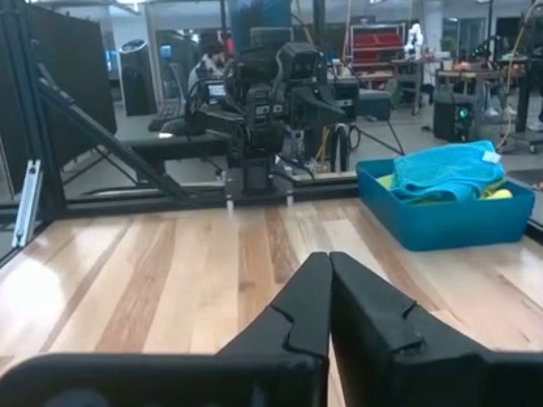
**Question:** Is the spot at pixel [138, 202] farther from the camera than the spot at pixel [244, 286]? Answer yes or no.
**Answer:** Yes

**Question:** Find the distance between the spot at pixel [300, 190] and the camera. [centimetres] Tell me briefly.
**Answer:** 77 centimetres from the camera.

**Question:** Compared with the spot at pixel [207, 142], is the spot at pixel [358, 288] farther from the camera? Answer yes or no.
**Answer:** No

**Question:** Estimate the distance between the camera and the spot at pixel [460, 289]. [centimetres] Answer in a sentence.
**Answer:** It's roughly 45 centimetres from the lens.

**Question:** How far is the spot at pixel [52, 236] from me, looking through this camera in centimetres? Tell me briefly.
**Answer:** Depth: 66 centimetres.

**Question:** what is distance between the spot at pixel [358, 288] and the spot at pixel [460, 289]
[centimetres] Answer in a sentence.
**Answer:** The distance is about 43 centimetres.

